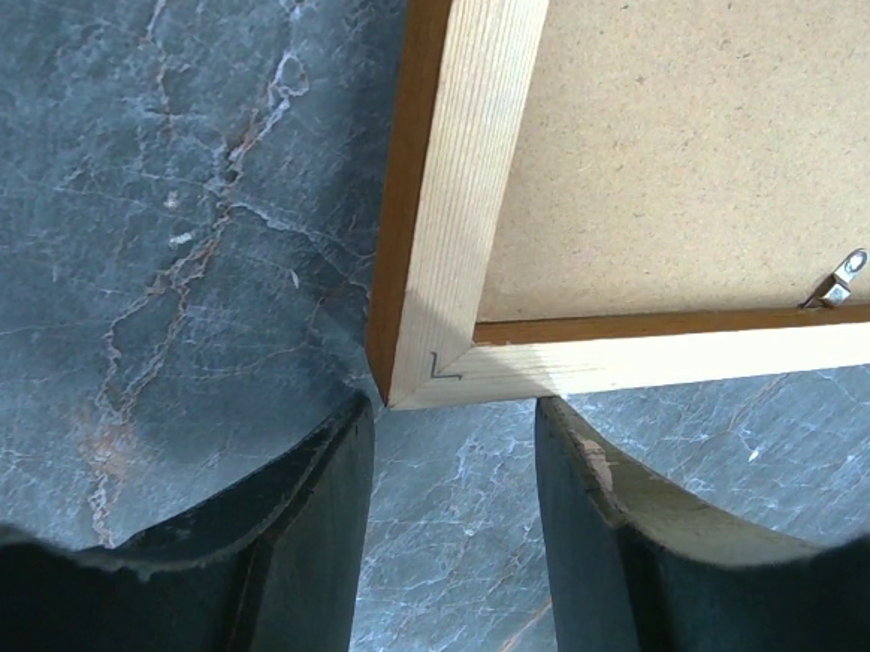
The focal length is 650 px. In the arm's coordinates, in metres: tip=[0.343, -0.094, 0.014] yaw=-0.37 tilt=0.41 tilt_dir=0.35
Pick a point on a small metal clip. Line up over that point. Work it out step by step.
Small metal clip: pixel (833, 290)
Going straight down, the gripper lands at: (441, 385)
Offset right in the image ≈ 0.101 m
Offset up in the image ≈ 0.012 m
Image right, in the arm's axes = (cos(yaw), sin(yaw)) = (cos(-0.37), sin(-0.37)) = (0.932, -0.362)
Image up, in the arm's axes = (-sin(yaw), cos(yaw)) = (0.362, 0.932)
Move = offset right * image right + offset up * image up = 0.101 * (0.932, -0.362) + 0.012 * (0.362, 0.932) = (0.098, -0.025) m
New position = tip + move = (0.343, -0.094) + (0.098, -0.025) = (0.441, -0.119) m
Distance to move = sqrt(0.098^2 + (-0.025)^2) = 0.101 m
Lined up before moving (within 0.02 m)? 0.101 >= 0.02, so no
